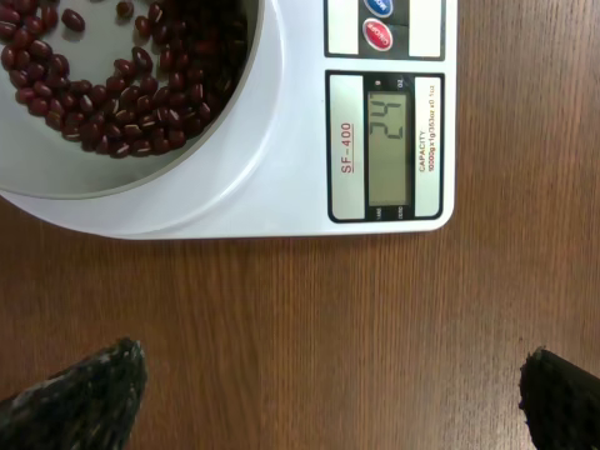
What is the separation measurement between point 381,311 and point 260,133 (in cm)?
11.2

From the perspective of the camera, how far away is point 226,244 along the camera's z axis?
8.47 inches

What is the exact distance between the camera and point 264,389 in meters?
0.224

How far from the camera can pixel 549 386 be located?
8.1 cm

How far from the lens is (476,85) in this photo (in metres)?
0.197

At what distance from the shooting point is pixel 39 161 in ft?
0.491

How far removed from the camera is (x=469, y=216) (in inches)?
8.10

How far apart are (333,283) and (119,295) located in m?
0.112

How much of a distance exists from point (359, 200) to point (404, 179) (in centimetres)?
2.4

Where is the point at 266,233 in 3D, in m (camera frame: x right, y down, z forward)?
(-0.015, 0.004, 0.187)

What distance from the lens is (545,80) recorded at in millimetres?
195

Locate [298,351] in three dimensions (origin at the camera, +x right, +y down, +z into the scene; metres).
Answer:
(-0.001, 0.069, 0.220)

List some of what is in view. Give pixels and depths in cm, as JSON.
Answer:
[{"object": "scale", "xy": [240, 214], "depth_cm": 18.6}]

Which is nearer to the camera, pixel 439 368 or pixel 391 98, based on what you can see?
pixel 391 98

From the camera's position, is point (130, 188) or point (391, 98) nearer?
point (130, 188)

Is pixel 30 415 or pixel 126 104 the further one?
pixel 126 104

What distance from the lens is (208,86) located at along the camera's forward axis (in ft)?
0.535

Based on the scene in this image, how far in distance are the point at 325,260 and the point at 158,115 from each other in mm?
104
